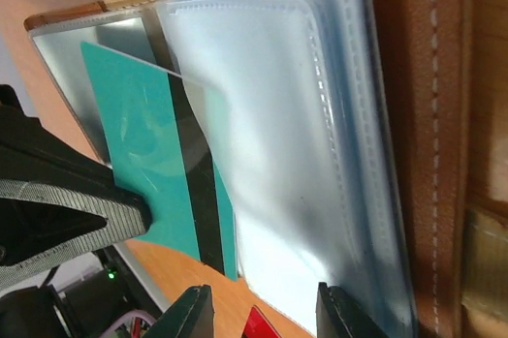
**From fingertips to the blue VIP card, what's the distance in centimeters?**
Around 5.8 centimeters

